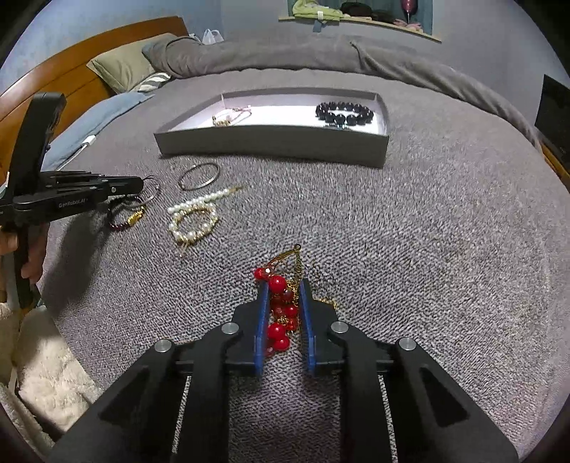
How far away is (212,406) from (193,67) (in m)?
1.18

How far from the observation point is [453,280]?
0.11 m

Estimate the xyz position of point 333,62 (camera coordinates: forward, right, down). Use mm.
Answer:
(571, 177, -591)

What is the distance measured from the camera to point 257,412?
0.293 ft

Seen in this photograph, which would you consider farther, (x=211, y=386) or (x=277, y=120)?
(x=277, y=120)

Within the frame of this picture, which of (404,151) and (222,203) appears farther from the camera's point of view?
(404,151)

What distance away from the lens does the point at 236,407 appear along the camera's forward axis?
92 millimetres

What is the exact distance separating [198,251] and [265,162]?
0.11m

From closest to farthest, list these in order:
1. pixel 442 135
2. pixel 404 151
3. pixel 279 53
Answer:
pixel 404 151, pixel 442 135, pixel 279 53

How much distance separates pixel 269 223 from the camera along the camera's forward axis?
155 millimetres

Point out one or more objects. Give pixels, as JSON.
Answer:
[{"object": "wooden headboard", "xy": [71, 57]}]

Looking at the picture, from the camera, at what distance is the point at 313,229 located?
5.70 inches

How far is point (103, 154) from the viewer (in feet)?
1.15

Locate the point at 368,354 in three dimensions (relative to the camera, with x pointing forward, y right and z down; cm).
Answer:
(6.3, 3.0, 4.2)

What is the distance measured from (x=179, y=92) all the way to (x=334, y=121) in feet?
2.11

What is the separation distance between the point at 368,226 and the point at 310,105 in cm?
28.4

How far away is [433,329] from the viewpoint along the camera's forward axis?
0.10 meters

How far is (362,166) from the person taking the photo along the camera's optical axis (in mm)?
192
